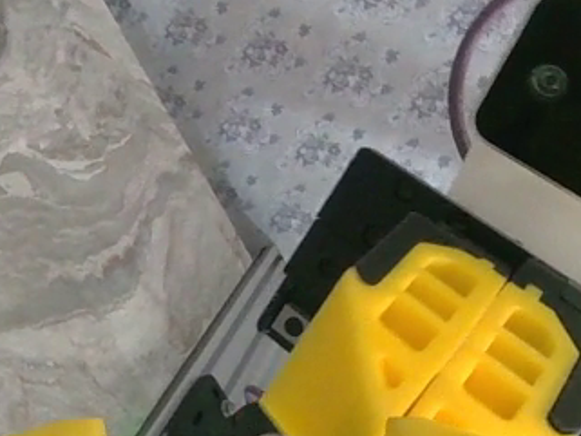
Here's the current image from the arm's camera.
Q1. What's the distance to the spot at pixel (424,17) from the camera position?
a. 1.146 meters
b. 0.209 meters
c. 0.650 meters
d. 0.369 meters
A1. c.

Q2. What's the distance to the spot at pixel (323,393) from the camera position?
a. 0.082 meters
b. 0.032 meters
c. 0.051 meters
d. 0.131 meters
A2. d.

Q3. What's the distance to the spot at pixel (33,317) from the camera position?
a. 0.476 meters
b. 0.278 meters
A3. a.

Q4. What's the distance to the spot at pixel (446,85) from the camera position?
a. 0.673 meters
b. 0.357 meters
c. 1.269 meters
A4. a.

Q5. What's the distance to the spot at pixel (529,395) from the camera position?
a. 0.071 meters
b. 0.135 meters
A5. b.

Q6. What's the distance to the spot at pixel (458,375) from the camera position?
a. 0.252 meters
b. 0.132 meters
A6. b.

